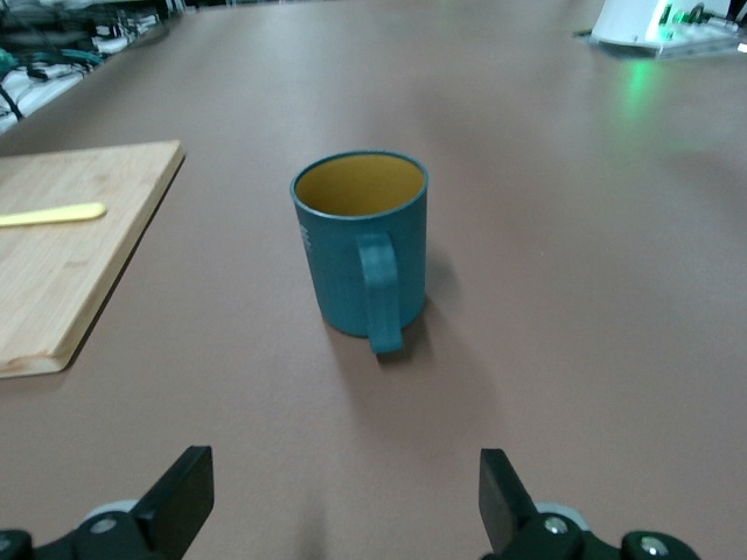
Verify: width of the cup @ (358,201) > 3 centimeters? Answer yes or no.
yes
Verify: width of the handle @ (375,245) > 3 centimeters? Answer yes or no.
no
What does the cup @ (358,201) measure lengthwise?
about 12.1 centimeters
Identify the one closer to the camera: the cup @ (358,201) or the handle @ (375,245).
the handle
